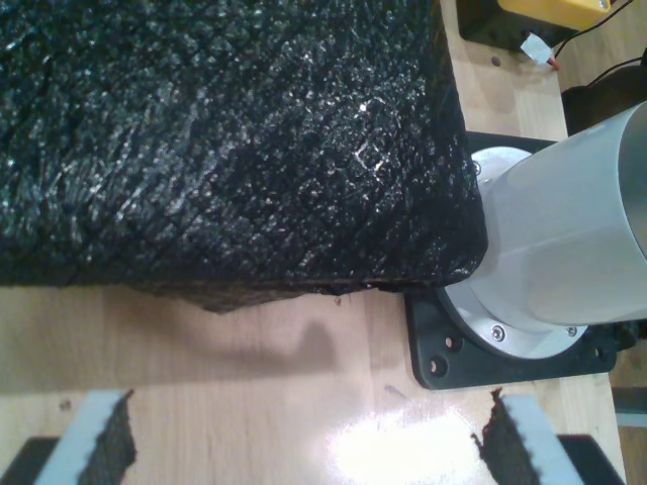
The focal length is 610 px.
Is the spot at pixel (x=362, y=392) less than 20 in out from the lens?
yes
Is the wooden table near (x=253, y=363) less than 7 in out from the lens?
no
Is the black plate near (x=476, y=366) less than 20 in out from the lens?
yes
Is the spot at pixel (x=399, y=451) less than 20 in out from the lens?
yes
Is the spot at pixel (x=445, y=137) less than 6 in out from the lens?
no
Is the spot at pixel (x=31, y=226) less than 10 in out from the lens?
yes
